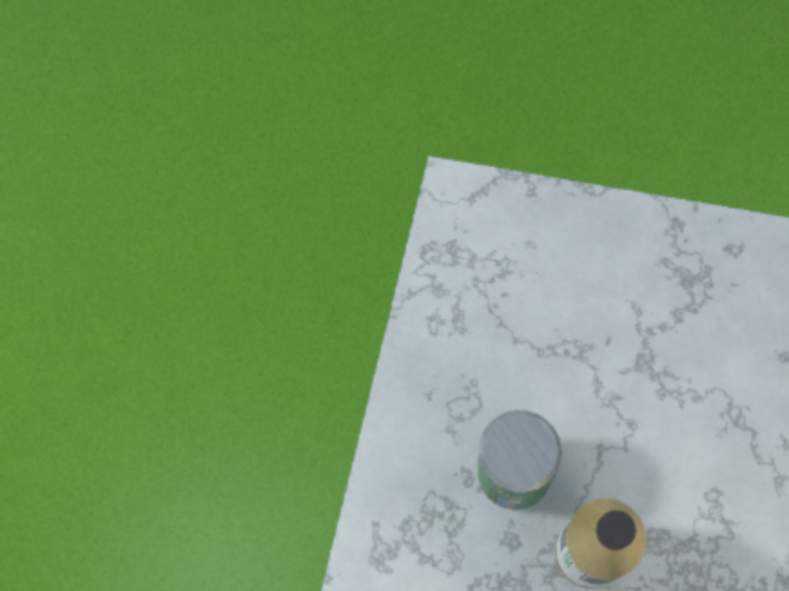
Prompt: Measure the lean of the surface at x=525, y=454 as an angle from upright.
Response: 90 deg

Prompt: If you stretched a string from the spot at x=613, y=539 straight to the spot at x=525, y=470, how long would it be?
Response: 11.2 cm

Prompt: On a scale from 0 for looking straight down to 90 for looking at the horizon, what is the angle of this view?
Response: 23 deg

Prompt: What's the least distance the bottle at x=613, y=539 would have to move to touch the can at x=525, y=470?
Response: 3.5 cm

